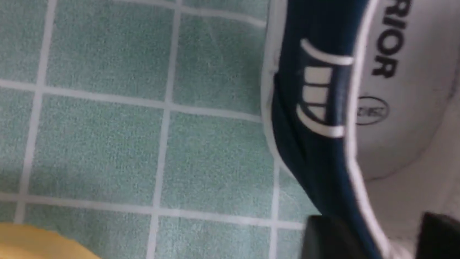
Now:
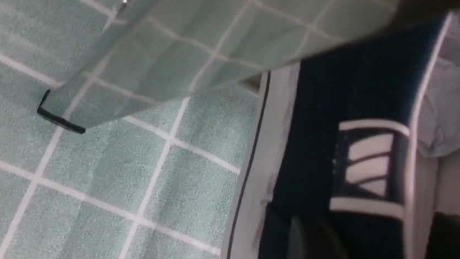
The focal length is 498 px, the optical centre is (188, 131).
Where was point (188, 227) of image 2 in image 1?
[238, 6]
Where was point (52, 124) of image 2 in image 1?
out of view
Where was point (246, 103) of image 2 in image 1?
out of view
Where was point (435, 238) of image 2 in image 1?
on the gripper
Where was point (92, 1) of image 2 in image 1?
out of view
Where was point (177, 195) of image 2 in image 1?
out of view
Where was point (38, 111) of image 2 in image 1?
out of view
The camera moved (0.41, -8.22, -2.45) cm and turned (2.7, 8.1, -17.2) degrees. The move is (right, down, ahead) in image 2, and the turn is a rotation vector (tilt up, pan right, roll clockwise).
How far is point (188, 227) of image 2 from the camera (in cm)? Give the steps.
Same point in image 1: (238, 6)
Lens distortion: small
Without the rotation = (238, 6) rotated by (-2.7, -8.1, 17.2) degrees = (199, 41)
Parallax in y = 41 - 227 = -186 px
Pixels from centre = 41 - 131 = -90 px
Depth = (focal length · move down - pixels from centre · move ahead) / parallax = (498 · (-8.22) - (-90) · (-2.45)) / (-186) = (-4093.56 - 220.5) / (-186) = -4314.06 / (-186) = 23.2 cm
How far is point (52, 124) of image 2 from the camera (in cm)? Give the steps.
Same point in image 1: out of view, so can't triangulate
Estimated depth ≈ 21.3 cm
